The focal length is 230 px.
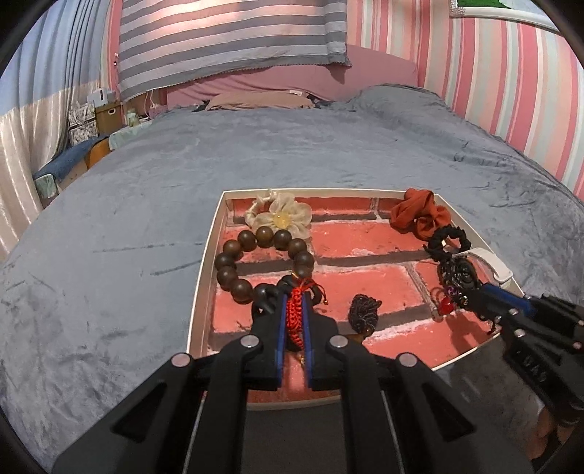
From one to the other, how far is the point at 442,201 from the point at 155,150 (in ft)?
2.311

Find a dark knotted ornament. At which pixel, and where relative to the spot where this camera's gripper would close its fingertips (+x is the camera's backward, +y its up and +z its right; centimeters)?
(363, 313), offset (-3.5, -2.4, 5.6)

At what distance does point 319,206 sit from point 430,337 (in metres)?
0.212

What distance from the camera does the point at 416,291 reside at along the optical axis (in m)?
0.201

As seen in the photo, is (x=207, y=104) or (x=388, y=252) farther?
(x=207, y=104)

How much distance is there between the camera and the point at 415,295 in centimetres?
19.6

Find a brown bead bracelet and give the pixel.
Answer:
(262, 262)

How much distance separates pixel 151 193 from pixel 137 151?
0.367m

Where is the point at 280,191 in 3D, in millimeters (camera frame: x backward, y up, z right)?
(-280, 60, -16)

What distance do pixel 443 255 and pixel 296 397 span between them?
22.3cm

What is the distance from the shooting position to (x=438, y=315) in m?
0.177

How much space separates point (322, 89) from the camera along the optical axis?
1365 millimetres

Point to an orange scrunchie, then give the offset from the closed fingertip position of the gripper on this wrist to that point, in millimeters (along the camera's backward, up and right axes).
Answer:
[419,214], offset (-124, 66, 162)

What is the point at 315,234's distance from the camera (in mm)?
265

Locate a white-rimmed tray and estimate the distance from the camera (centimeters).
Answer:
[204, 269], 17.3 centimeters

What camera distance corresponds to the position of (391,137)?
2.479 ft

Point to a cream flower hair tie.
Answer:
[281, 214]

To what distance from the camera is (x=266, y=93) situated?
4.216 ft

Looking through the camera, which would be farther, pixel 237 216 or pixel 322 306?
pixel 237 216

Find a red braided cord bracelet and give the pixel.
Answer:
(294, 313)

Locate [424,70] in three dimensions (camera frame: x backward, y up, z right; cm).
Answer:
(-123.3, 141.8, 110.6)

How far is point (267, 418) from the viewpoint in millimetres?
112

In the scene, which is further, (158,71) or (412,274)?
(158,71)
